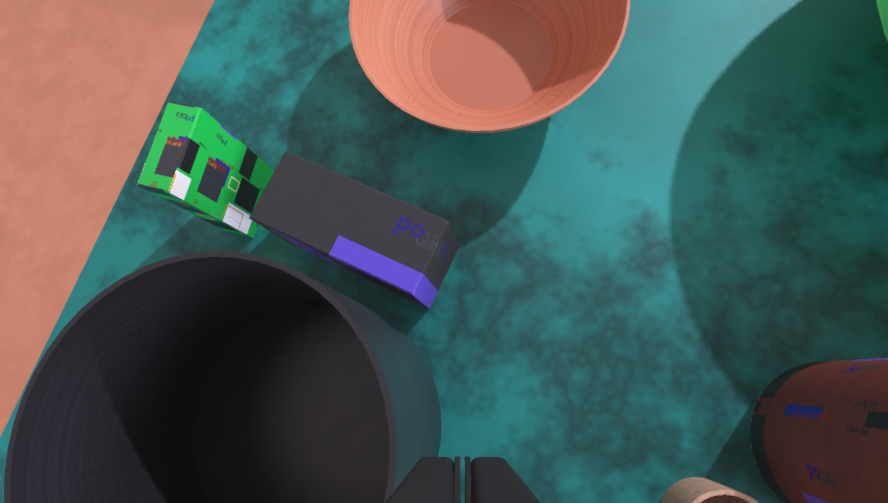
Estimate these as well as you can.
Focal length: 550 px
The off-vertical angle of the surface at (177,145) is 90 deg.
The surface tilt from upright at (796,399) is 0 deg.
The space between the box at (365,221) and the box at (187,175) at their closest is 22 mm.
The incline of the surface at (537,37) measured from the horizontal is 0 deg.
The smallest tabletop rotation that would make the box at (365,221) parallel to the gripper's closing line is 26 deg.
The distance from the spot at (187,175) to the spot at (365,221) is 83 mm.
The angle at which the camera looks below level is 75 deg.
